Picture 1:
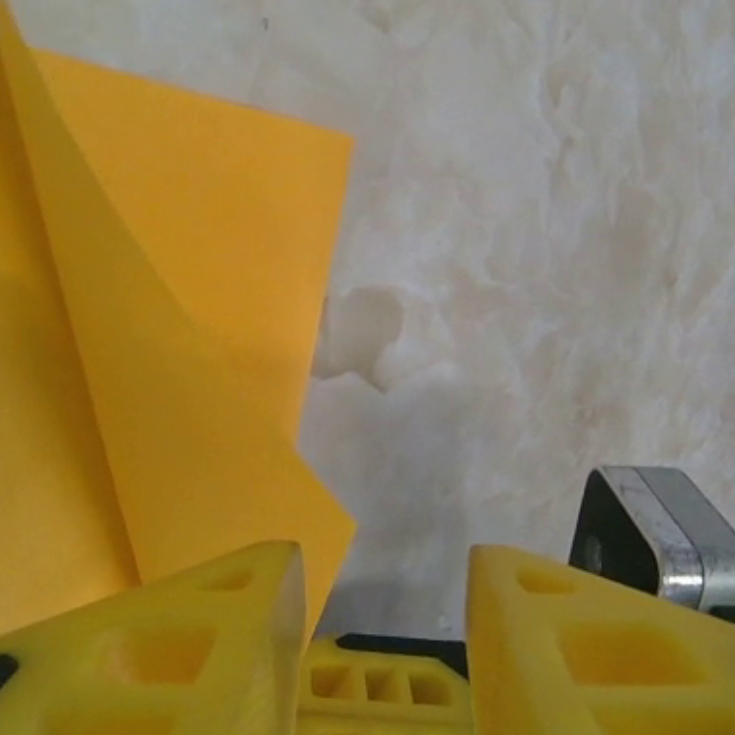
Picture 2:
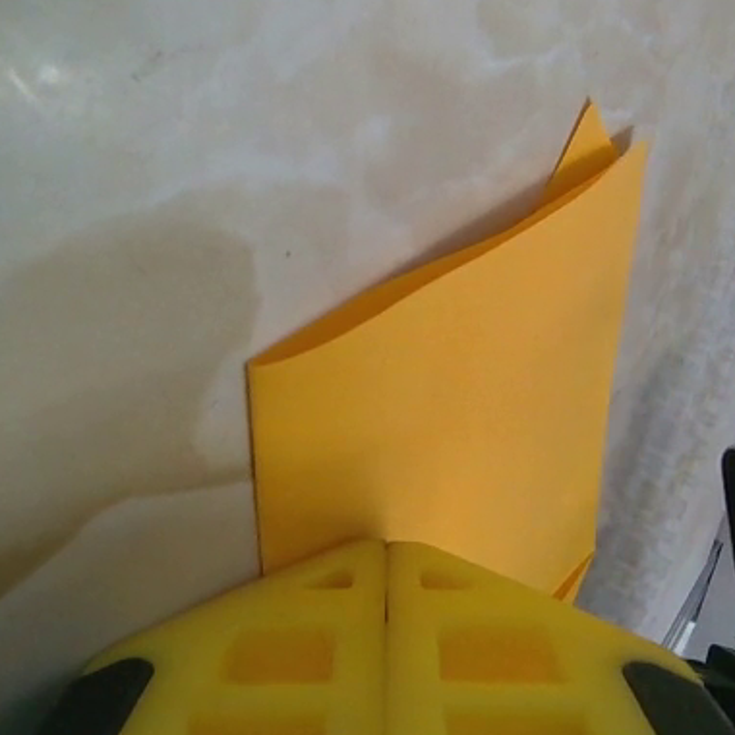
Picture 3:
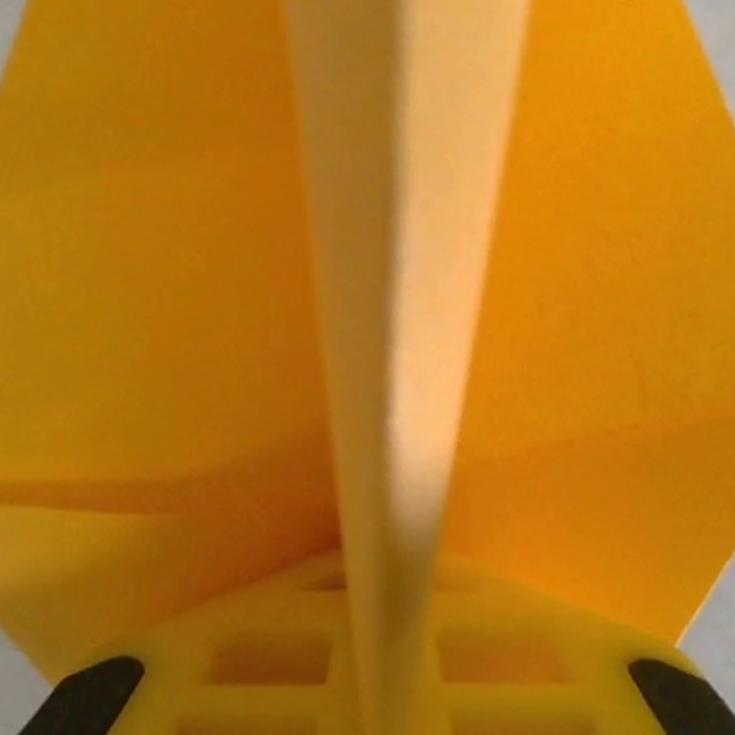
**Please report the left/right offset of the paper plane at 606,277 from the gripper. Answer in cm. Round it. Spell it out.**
right two centimetres

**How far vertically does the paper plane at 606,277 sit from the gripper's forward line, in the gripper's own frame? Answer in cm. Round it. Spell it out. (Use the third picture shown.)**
up four centimetres

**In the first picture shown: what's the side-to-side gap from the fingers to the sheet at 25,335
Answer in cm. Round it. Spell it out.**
left six centimetres

